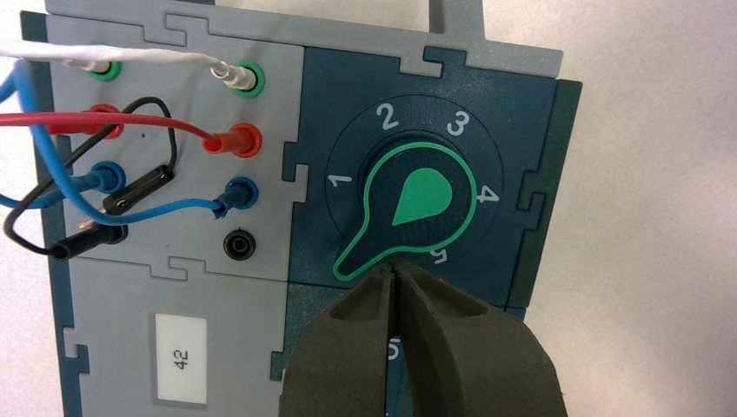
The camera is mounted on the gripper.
### Is the black socket at column 239, row 242 more than 30 mm wide?
no

### Which direction on screen, down or up, brings the black socket at column 239, row 242 to the label at column 180, row 330?
down

